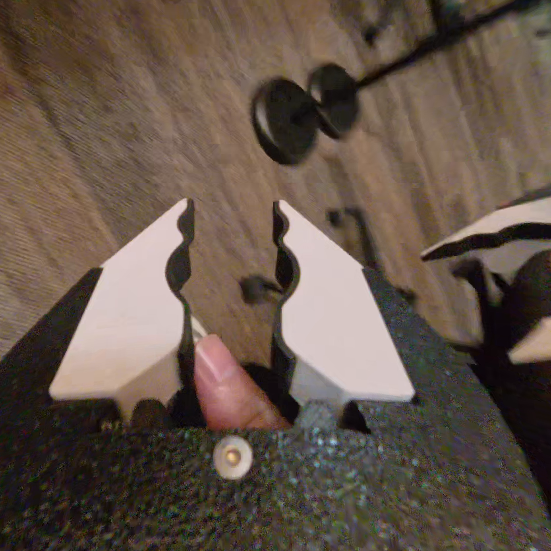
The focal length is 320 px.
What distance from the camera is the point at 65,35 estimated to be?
1.624 feet

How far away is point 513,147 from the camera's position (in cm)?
216.2

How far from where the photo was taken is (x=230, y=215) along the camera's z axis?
75.7cm

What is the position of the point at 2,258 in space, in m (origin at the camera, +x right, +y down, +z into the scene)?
(-0.443, -0.030, 0.464)

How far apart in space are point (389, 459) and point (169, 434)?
0.04 m

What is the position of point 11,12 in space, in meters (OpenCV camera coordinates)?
(-0.450, -0.449, 0.438)

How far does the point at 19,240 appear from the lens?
477 mm

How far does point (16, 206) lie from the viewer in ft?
1.54

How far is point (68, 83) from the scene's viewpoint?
506 millimetres

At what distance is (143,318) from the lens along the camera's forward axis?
0.08 meters

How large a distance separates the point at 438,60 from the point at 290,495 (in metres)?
1.94

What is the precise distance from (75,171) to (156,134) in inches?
7.37

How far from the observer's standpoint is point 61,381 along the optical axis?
0.205 feet

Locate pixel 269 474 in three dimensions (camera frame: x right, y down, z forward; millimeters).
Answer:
(-2, 29, 53)

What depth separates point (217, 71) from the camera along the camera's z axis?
2.353ft

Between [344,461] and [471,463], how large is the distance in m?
0.02
